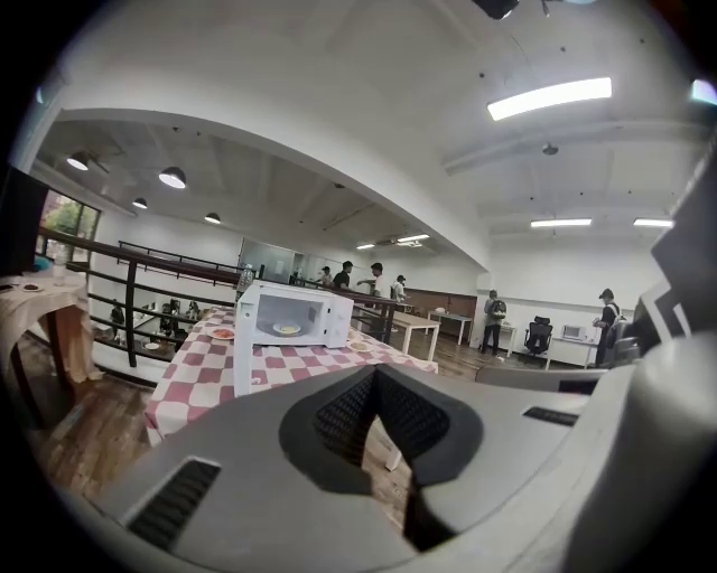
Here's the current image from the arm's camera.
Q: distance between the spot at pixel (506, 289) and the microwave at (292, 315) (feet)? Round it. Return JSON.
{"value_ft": 16}
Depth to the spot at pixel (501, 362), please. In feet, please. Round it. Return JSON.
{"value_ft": 9}
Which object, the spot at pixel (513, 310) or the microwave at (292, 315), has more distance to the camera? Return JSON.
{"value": "spot at pixel (513, 310)"}
